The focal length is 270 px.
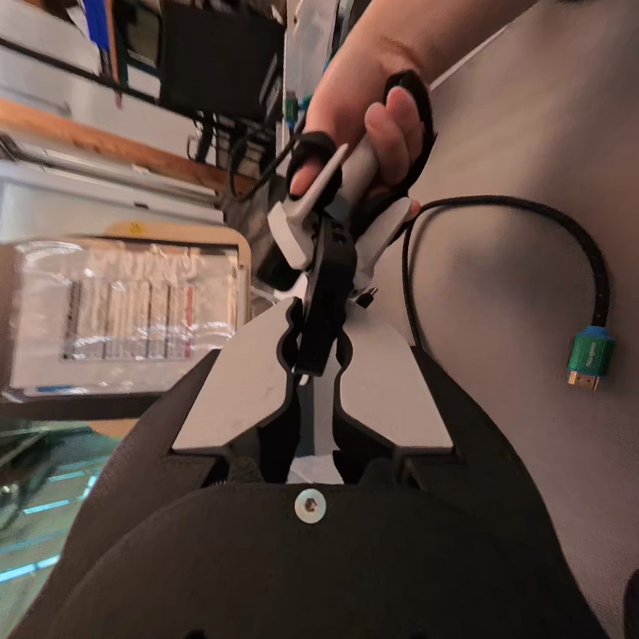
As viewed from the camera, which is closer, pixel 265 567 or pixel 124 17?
pixel 265 567

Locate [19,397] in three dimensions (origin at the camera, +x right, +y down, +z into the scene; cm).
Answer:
(-41.7, 10.9, 37.3)

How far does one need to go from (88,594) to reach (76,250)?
1.695 ft

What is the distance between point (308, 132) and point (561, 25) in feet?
0.808

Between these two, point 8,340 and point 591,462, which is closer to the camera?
point 591,462

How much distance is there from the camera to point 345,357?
0.326 feet

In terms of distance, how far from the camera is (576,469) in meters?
0.195

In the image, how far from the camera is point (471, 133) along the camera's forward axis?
0.274 m

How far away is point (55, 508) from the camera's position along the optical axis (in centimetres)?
484.9

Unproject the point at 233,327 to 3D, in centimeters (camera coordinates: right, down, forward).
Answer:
(-14.3, 1.4, 44.5)

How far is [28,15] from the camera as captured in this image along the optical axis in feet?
11.785

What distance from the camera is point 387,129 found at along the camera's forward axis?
15.5 centimetres

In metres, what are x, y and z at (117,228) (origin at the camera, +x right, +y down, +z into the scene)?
(-0.325, -0.146, 0.431)

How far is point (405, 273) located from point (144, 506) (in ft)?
1.049

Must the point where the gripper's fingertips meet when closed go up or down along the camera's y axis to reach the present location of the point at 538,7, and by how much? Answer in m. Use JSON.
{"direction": "up", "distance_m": 0.258}

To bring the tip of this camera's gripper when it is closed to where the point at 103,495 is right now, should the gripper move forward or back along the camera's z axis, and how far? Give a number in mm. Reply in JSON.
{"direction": "back", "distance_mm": 89}

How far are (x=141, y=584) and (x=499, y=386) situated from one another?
276 mm

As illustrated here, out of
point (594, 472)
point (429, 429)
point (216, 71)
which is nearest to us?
point (429, 429)

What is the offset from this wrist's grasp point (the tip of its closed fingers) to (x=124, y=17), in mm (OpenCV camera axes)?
(-1185, -1833, 1489)

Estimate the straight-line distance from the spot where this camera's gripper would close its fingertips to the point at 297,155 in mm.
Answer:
84

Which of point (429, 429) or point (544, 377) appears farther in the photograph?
point (544, 377)

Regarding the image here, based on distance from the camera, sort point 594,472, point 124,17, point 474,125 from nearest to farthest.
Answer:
point 594,472, point 474,125, point 124,17

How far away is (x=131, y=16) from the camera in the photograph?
64.96 inches

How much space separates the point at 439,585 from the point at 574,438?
9.27 inches

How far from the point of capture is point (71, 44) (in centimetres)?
381.2

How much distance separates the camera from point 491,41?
0.858ft

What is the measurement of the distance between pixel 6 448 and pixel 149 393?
6.866m
